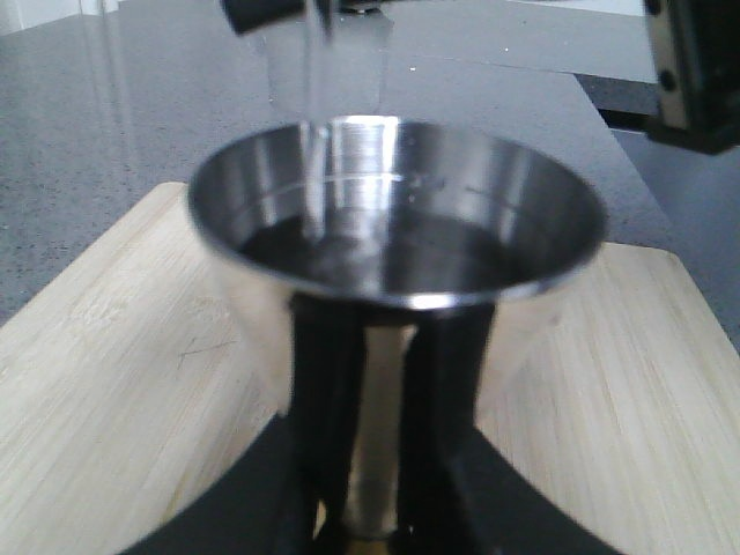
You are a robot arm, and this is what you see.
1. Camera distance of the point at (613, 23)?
Depth: 1.056 metres.
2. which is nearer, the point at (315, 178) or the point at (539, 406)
The point at (315, 178), it seems.
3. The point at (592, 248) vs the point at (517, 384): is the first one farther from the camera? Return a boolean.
False
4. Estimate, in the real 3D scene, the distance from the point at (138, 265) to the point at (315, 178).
Around 0.189 metres, point to point.
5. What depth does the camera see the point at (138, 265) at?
Estimated at 0.246 metres.
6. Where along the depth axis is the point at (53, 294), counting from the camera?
It's roughly 0.225 metres from the lens.
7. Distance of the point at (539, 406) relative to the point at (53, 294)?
approx 0.187 metres
